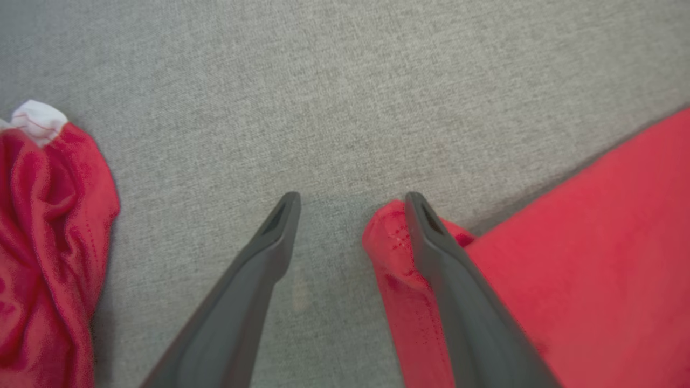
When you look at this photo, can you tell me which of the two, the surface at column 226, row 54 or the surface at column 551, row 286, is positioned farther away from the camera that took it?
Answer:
surface at column 226, row 54
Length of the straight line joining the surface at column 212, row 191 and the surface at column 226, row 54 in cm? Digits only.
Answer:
6.5
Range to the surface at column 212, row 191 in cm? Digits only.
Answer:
11.5
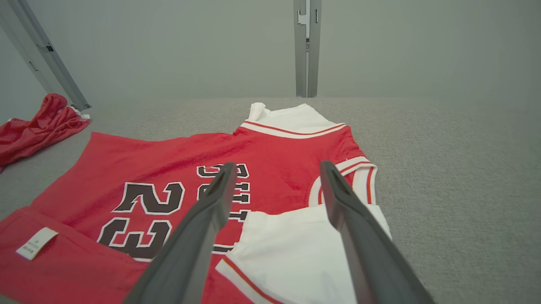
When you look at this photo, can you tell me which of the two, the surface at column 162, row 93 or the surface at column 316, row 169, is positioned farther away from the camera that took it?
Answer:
surface at column 162, row 93
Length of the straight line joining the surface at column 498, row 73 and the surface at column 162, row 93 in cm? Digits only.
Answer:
116.1
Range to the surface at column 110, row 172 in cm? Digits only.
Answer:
28.3
